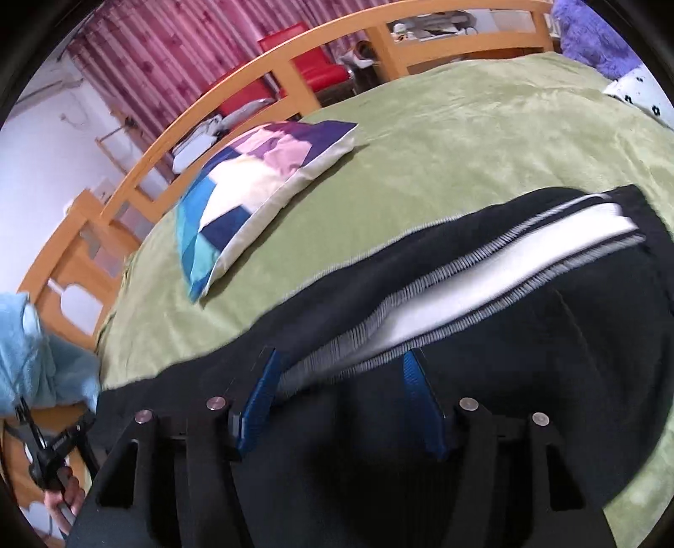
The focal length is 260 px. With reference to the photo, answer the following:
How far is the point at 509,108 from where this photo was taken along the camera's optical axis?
0.30 meters

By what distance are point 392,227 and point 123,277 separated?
100.6 centimetres

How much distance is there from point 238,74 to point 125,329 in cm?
73.8

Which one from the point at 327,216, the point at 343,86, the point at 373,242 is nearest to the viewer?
the point at 373,242

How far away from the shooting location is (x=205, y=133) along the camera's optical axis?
1.33 metres

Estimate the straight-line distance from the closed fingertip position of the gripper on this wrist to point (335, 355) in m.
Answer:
0.04

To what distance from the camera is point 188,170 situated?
660 millimetres

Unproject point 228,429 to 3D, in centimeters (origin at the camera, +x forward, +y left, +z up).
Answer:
(6.7, 3.6, -4.4)

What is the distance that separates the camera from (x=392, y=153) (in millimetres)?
349

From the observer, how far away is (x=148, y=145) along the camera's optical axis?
5.134 ft

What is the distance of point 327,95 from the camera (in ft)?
3.72

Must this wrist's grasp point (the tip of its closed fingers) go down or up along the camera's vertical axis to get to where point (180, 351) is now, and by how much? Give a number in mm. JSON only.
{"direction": "down", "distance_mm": 58}

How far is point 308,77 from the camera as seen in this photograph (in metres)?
1.13

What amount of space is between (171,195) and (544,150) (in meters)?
0.98

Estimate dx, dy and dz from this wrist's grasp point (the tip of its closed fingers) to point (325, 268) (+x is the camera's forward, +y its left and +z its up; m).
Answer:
(0.146, 0.019, 0.057)

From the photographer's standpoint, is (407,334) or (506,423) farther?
(407,334)

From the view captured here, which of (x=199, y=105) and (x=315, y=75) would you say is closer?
(x=199, y=105)

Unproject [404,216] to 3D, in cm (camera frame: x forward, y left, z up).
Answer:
(26.8, -6.6, 7.7)

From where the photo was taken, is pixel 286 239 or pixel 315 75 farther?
pixel 315 75

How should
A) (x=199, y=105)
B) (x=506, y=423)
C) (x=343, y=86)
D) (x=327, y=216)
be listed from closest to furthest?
1. (x=506, y=423)
2. (x=327, y=216)
3. (x=199, y=105)
4. (x=343, y=86)

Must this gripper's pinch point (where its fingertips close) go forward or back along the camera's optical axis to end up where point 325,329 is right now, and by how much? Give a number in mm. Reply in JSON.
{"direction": "forward", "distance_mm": 39}

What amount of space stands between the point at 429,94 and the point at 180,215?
0.55 m

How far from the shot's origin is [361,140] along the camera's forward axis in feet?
1.35

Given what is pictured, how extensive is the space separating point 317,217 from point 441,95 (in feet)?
1.31

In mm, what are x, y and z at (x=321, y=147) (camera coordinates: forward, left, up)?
(350, 31, 209)

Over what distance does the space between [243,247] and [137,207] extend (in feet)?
2.39

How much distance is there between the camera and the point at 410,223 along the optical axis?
0.848ft
